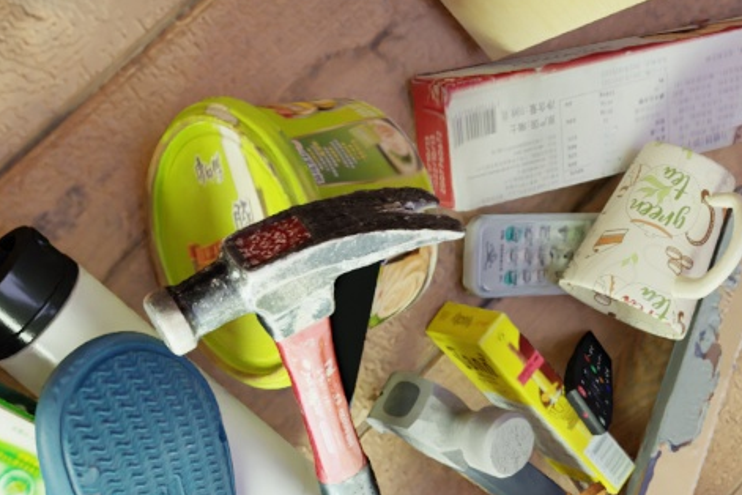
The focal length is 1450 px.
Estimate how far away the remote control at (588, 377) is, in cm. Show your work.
Edges: (591, 331), (591, 432)
Physical size across the line of sight ≈ 6.1 cm
Apparent size = 432 − 331 = 101 px
Distance from the camera = focal length × physical size ÷ apparent size = 1450 × 6.1 ÷ 101 = 87.6 cm
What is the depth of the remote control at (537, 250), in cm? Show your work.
Edges: (466, 226), (591, 226)
Physical size across the line of sight ≈ 7.7 cm
Apparent size = 591 − 466 = 125 px
Distance from the camera = focal length × physical size ÷ apparent size = 1450 × 7.7 ÷ 125 = 89.3 cm
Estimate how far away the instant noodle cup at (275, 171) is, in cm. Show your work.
Edges: (286, 103), (286, 387)
Physical size across the line of sight ≈ 14.5 cm
Apparent size = 387 − 103 = 284 px
Distance from the camera = focal length × physical size ÷ apparent size = 1450 × 14.5 ÷ 284 = 74.0 cm
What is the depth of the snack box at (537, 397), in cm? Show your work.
Edges: (443, 304), (624, 485)
Physical size across the line of sight ≈ 15.6 cm
Apparent size = √((624 − 443)² + (485 − 304)²) = 256 px
Distance from the camera = focal length × physical size ÷ apparent size = 1450 × 15.6 ÷ 256 = 88.4 cm
